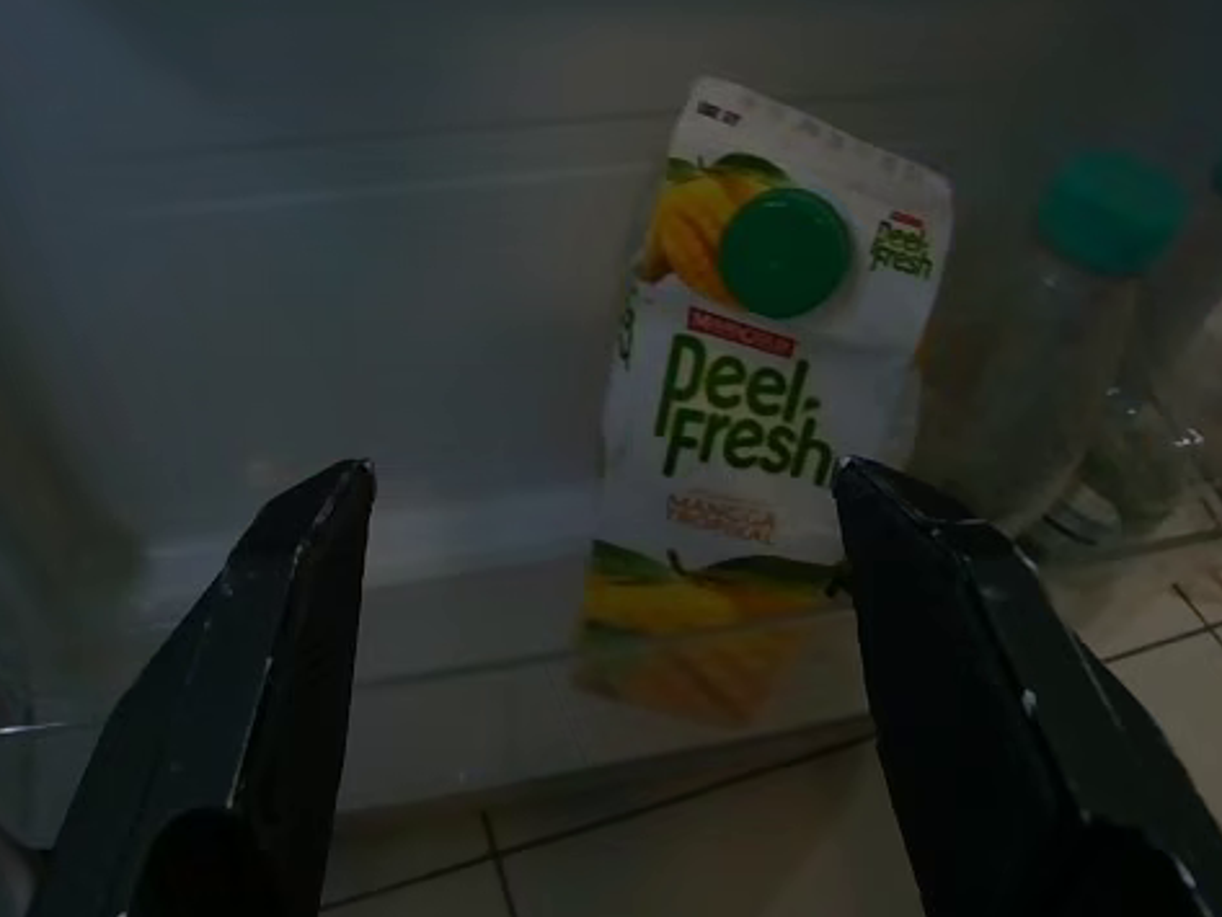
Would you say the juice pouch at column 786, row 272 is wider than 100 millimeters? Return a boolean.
False
